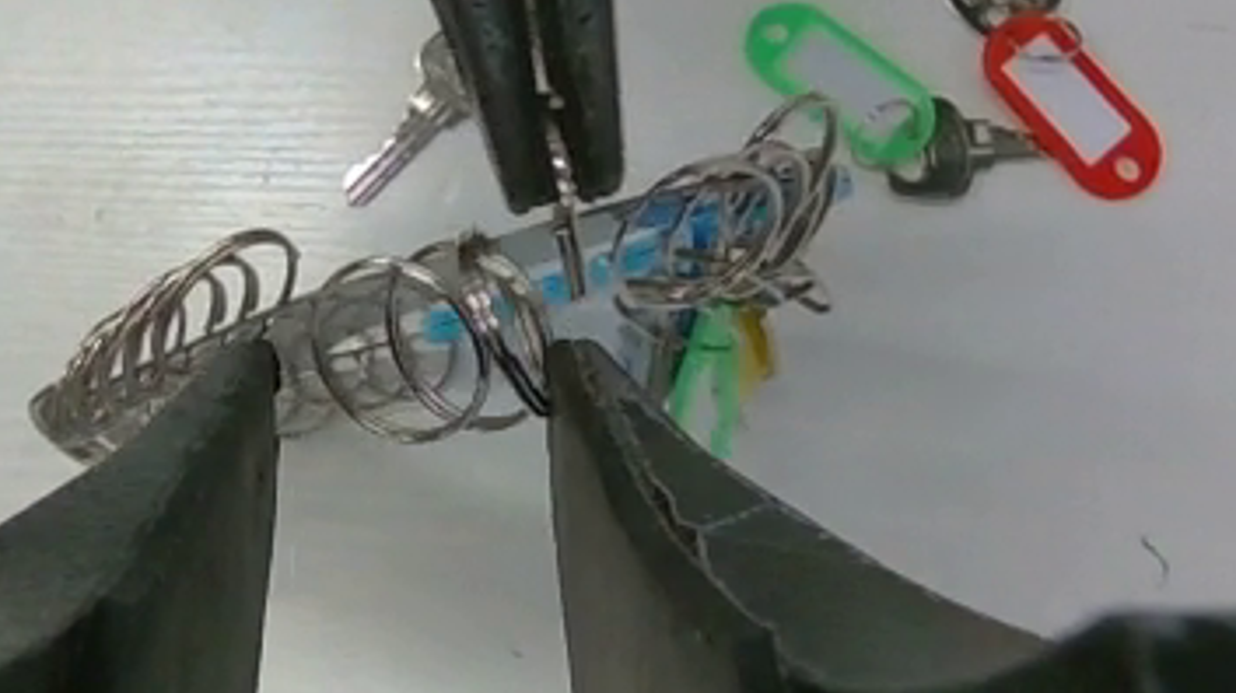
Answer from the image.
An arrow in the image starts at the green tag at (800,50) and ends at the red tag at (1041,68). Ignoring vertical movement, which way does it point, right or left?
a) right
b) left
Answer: a
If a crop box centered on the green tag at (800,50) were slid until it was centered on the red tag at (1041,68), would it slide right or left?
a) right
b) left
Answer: a
